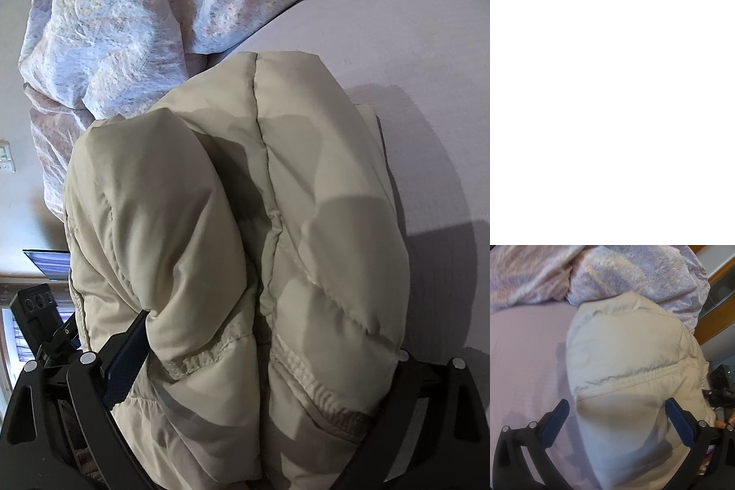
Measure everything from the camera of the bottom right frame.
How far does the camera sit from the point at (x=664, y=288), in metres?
0.25

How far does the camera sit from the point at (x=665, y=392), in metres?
0.11

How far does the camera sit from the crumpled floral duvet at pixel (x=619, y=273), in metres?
0.21

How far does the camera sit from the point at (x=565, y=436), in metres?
0.13

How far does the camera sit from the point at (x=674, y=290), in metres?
0.25

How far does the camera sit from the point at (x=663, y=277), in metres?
0.22

